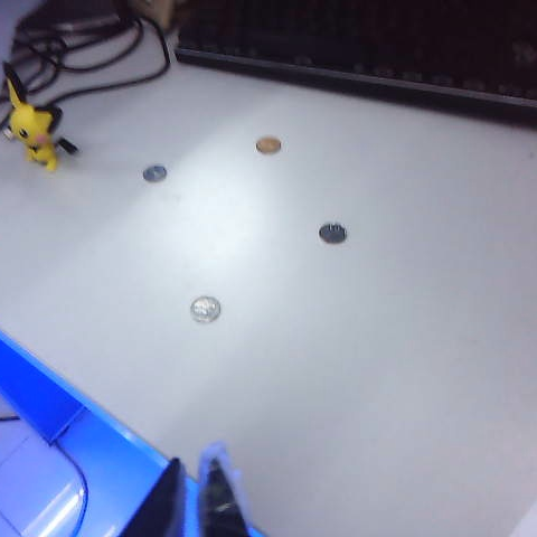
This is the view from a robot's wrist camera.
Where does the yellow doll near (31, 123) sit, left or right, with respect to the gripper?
left
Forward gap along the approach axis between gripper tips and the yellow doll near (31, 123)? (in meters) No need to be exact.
0.32 m
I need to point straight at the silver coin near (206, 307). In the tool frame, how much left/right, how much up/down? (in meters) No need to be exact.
left: 0.02 m, then down: 0.11 m
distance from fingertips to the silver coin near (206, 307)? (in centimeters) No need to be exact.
22 cm
